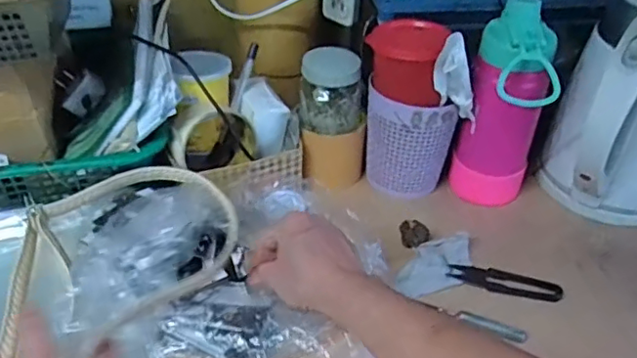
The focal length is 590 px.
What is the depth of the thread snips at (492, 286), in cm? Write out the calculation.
Opposite edges: (449, 267), (563, 295)
Physical span ≈ 10.7 cm
Span in pixels = √((563 - 449)² + (295 - 267)²) = 117 px
Depth = focal length × physical span / span in pixels = 590 × 10.7 / 117 = 54.0 cm
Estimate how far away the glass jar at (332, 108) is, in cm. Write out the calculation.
Opposite edges: (327, 46), (337, 188)
Physical span ≈ 14.9 cm
Span in pixels = √((337 - 327)² + (188 - 46)²) = 142 px
Depth = focal length × physical span / span in pixels = 590 × 14.9 / 142 = 61.9 cm
